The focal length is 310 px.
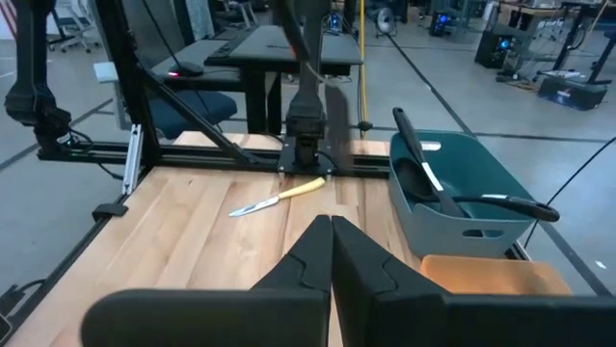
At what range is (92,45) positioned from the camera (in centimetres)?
470.0

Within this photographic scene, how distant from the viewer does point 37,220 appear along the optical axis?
5.622ft

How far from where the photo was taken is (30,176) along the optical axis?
2.048 metres

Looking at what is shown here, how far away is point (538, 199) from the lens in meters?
2.089

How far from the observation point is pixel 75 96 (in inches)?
125.97

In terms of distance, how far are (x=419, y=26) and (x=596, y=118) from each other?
4538 mm

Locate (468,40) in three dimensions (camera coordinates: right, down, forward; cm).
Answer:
(313.0, -257.6, 608.6)

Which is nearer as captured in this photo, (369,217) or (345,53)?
(369,217)

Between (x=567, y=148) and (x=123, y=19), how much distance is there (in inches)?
131.81

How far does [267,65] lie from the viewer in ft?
3.478

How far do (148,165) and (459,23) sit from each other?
6929mm

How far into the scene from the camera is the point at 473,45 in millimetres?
5865

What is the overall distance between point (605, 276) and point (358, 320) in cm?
217.4

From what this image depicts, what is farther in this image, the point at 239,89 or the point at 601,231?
the point at 601,231

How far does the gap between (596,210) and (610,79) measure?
316.3cm

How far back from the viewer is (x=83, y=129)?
262.3 cm

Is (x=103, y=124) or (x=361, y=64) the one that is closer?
(x=361, y=64)

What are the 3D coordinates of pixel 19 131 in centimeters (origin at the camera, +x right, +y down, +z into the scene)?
(-242.6, -35.3, 258.2)

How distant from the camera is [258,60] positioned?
3.451 feet

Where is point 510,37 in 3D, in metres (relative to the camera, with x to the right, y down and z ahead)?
(2.865, -1.930, 4.429)

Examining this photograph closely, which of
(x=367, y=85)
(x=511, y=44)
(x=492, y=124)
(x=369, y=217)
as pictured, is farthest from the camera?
(x=511, y=44)

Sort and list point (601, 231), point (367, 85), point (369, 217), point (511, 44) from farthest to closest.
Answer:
1. point (511, 44)
2. point (367, 85)
3. point (601, 231)
4. point (369, 217)

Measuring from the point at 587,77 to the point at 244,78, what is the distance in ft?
14.955
